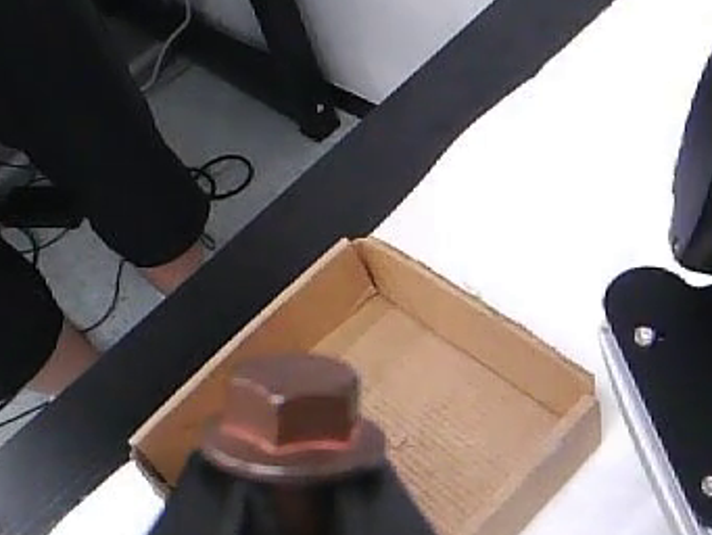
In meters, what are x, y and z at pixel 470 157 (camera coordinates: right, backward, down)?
(0.065, -0.597, -0.063)

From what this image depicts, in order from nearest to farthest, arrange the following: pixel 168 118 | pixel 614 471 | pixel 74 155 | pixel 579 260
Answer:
1. pixel 614 471
2. pixel 579 260
3. pixel 74 155
4. pixel 168 118

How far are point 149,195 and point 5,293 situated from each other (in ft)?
0.574

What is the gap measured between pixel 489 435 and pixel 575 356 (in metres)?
0.057

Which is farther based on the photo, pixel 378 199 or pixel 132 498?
pixel 378 199

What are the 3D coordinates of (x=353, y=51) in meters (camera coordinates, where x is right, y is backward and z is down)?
(-0.003, -1.599, -0.337)

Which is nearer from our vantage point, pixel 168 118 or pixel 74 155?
pixel 74 155

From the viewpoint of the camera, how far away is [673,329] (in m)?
0.296

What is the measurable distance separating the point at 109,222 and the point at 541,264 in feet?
2.070

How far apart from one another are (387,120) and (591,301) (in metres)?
0.190

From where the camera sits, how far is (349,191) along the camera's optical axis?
2.000ft

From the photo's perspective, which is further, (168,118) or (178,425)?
(168,118)

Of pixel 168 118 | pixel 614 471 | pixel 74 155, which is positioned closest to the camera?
pixel 614 471

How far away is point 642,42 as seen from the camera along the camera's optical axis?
61.8 cm

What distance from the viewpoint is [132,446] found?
485 mm

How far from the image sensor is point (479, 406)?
494 mm

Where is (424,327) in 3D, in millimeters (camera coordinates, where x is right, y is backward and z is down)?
(35, -529, 30)

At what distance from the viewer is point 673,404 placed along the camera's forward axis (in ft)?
0.935

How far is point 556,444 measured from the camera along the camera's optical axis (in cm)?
43.7

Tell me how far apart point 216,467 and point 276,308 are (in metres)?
0.407

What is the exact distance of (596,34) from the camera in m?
0.634

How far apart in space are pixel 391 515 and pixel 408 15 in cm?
134.7

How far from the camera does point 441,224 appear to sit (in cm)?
57.2
